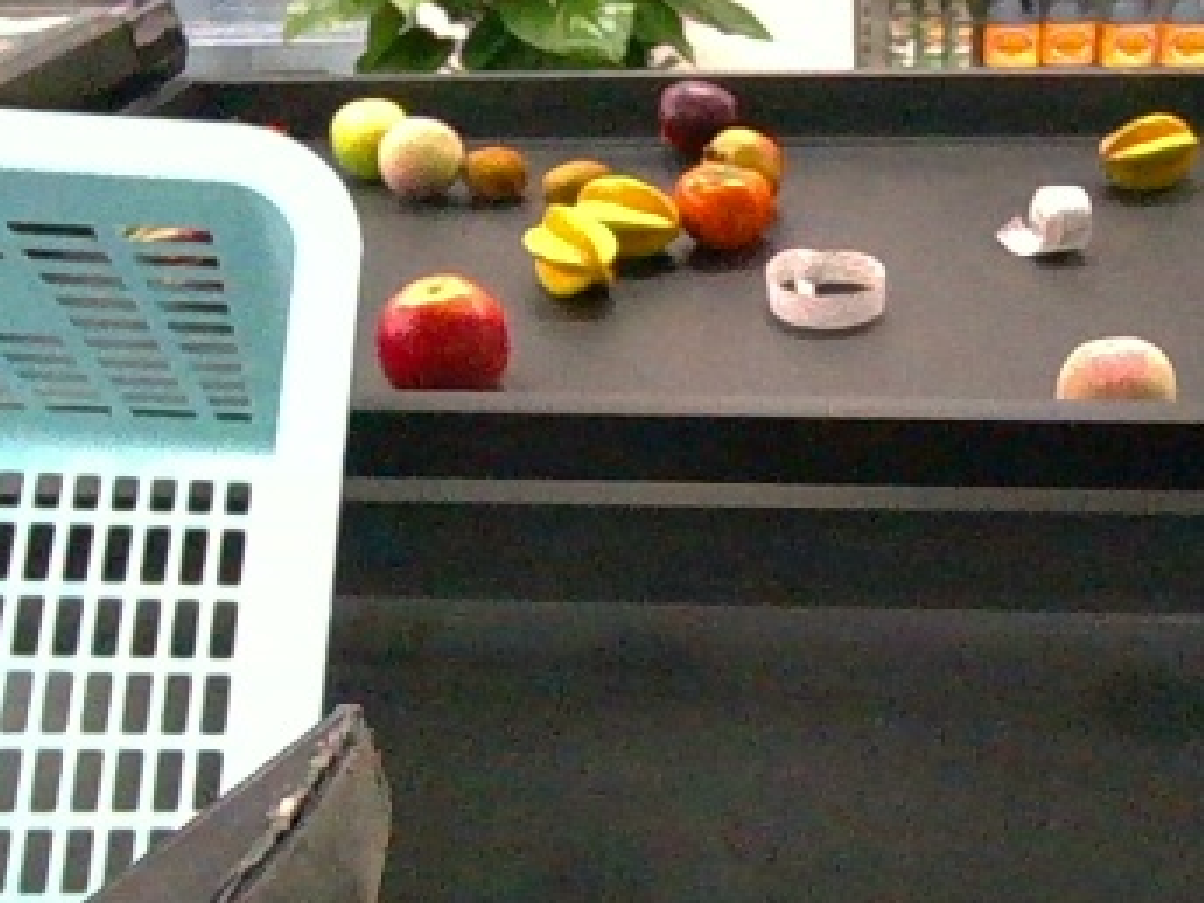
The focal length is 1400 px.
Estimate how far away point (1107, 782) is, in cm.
70.2
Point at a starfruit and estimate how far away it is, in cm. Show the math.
Location: (1149, 155)
Endpoints: (1108, 174), (1193, 132)
Apparent size = sqrt((1193 - 1108)**2 + (174 - 132)**2) = 95 px
Actual size ~ 8.7 cm
Depth = focal length * actual size / apparent size = 1400 * 8.7 / 95 = 128.2 cm
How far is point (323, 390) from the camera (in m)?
0.340
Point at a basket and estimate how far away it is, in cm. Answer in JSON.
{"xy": [22, 376], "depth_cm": 45.0}
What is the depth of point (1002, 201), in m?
1.312
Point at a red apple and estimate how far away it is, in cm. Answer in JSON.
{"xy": [698, 110], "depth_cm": 138.2}
